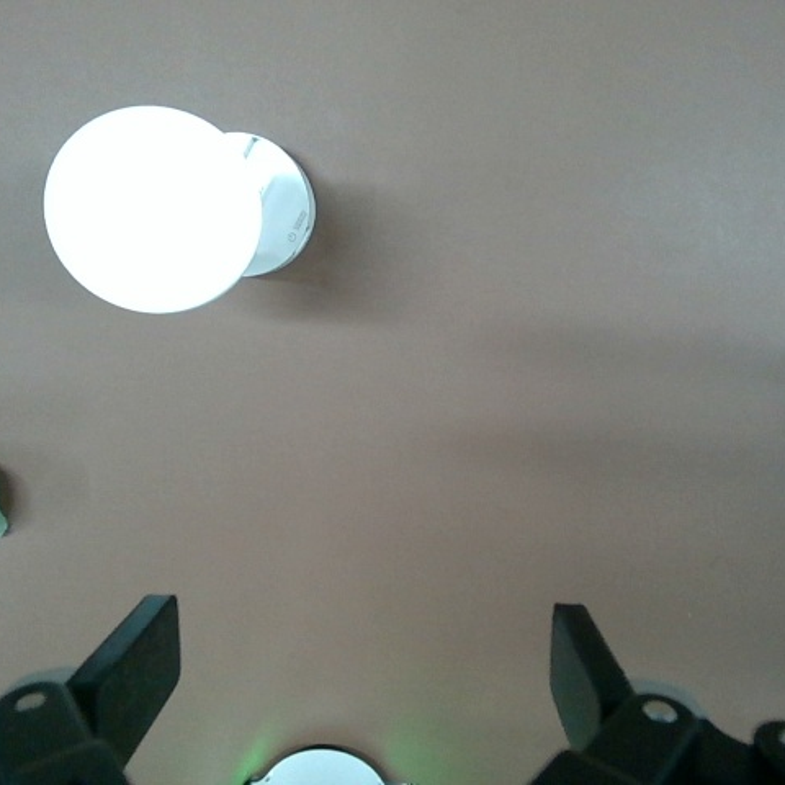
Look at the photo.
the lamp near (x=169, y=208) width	11.4 cm
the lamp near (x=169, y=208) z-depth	35.2 cm
